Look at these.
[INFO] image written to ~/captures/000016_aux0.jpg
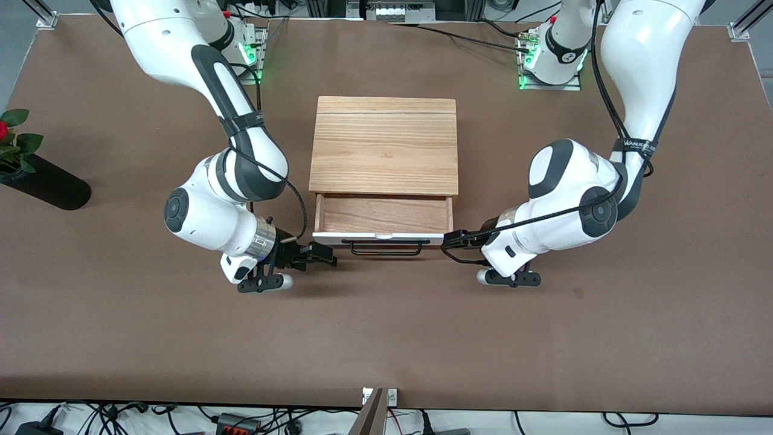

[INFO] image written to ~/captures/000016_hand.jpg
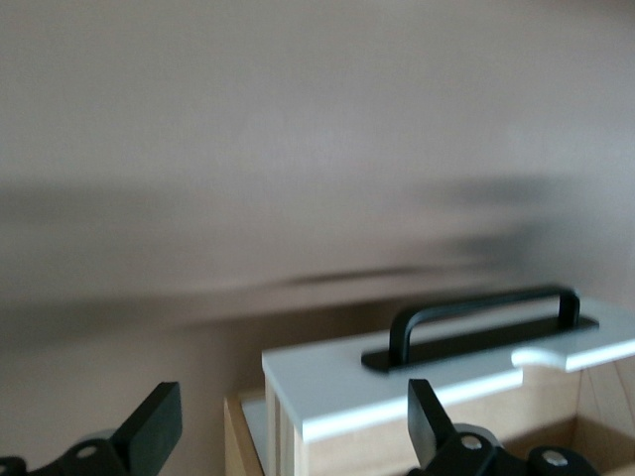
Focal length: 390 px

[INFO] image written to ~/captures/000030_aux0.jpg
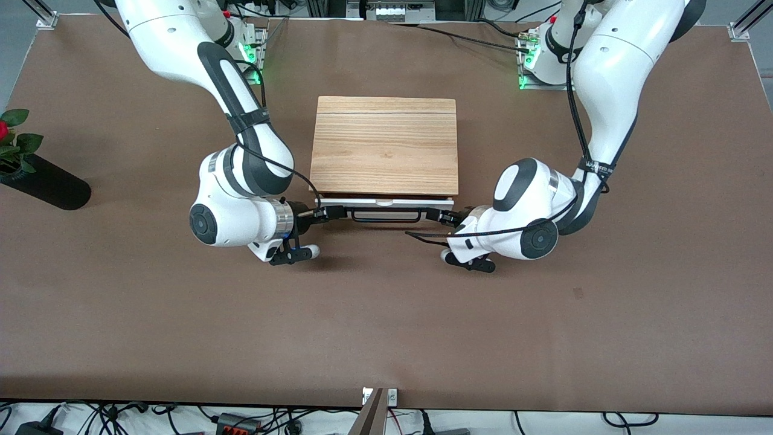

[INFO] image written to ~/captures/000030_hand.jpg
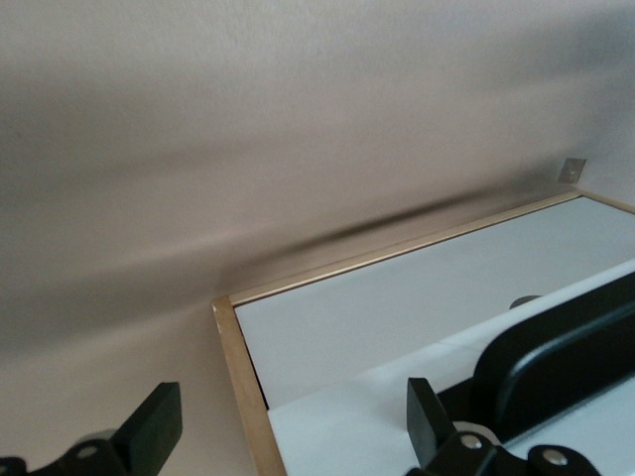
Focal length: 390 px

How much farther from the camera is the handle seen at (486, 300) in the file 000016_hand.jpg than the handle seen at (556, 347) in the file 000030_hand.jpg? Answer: 12.2cm.
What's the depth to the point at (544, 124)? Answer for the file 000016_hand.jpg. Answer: 45.2cm.
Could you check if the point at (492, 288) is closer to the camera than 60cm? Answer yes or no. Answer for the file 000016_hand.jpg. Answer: Yes.
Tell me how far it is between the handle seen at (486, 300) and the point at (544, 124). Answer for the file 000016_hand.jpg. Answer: 29.5cm.
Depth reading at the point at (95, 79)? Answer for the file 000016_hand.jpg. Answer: 27.5cm.
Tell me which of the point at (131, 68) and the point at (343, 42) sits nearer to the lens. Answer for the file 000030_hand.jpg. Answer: The point at (131, 68).
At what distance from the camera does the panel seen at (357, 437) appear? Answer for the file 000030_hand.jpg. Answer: 16.1cm.
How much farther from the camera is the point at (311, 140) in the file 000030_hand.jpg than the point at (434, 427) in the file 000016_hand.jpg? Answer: 11.6cm.
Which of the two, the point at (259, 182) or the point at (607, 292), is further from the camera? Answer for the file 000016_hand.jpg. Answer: The point at (607, 292).
